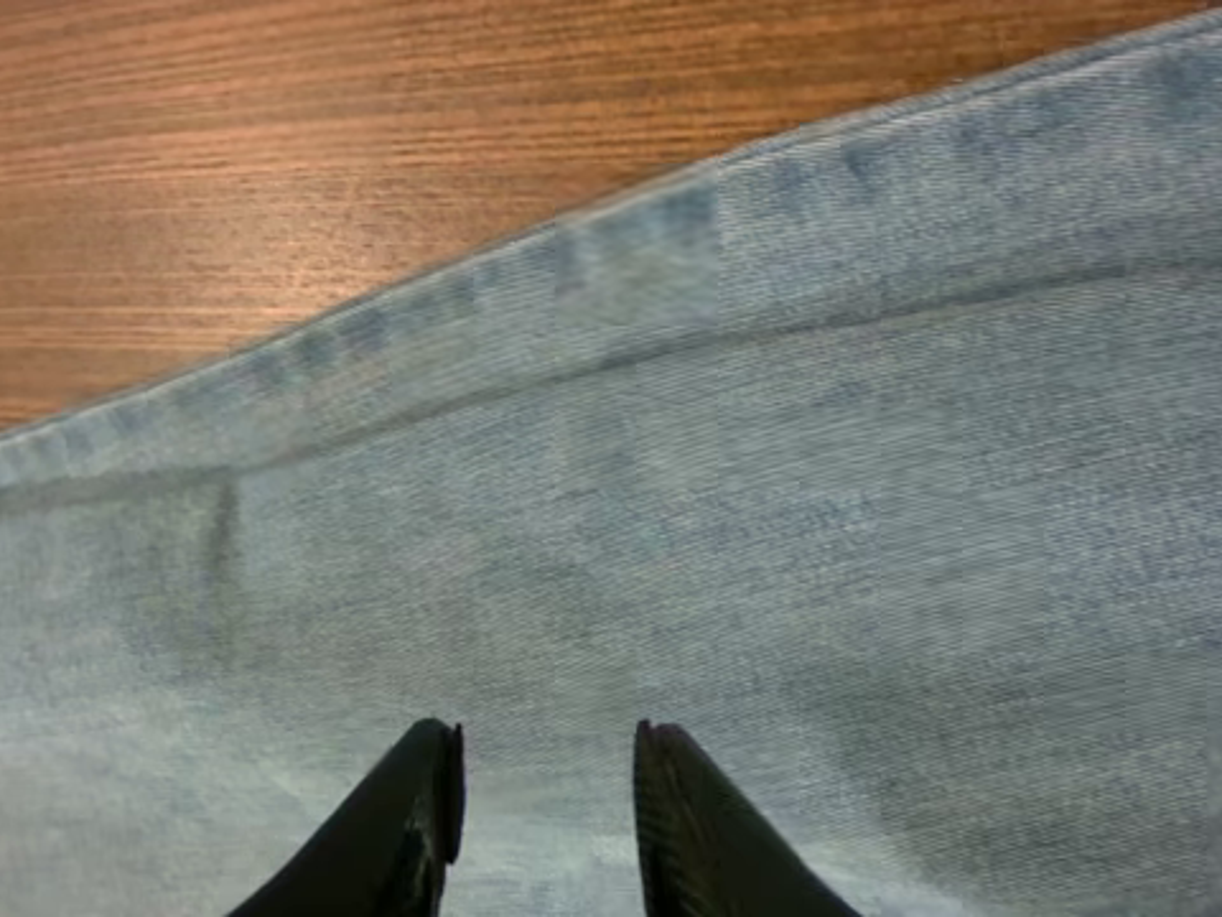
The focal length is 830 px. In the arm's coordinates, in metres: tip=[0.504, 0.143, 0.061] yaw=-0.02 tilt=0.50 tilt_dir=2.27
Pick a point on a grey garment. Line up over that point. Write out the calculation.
Grey garment: at (836, 462)
Where the gripper would land: (669, 615)
Gap right in the image ≈ 0.030 m
Gap up in the image ≈ 0.031 m
Image right, in the arm's axes = (cos(yaw), sin(yaw)) = (cos(-0.02), sin(-0.02)) = (1.000, -0.020)
Image up, in the arm's axes = (-sin(yaw), cos(yaw)) = (0.020, 1.000)
Move = gap right × image right + gap up × image up = 0.030 × (1.000, -0.020) + 0.031 × (0.020, 1.000) = (0.031, 0.030) m
Goal = tip + move = (0.504, 0.143) + (0.031, 0.030) = (0.535, 0.173) m
Length of the move = √(0.031² + 0.030²) = 0.043 m
Lined up to begin with (within 0.02 m)? 0.043 ≥ 0.02, so no
